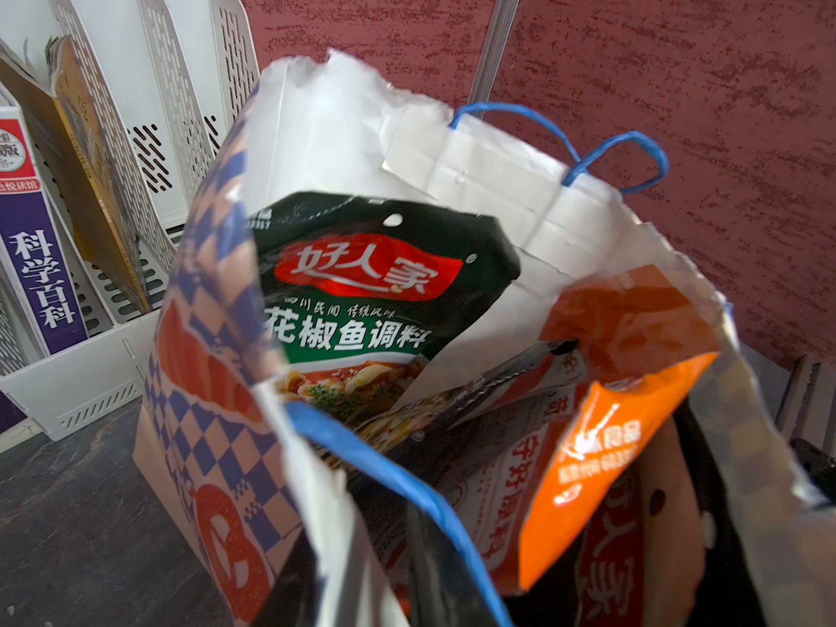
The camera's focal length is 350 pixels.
What distance along the pointing axis separates the jaws from the white perforated basket @ (69,388)? Answer in centimetres. Number only. 17.7
How far is the bag @ (330,134) beyond where the jaws currently end, along the gripper axis? Answer in centimetres. Number only. 12.6
Tell me if the tool tip is pointed at the bag @ (330,134) with no more than 5 cm of miss. no
Tell me the sideways distance I'd have to cover to line up with the white perforated basket @ (69,388). Answer in centimetres. left by 25.8
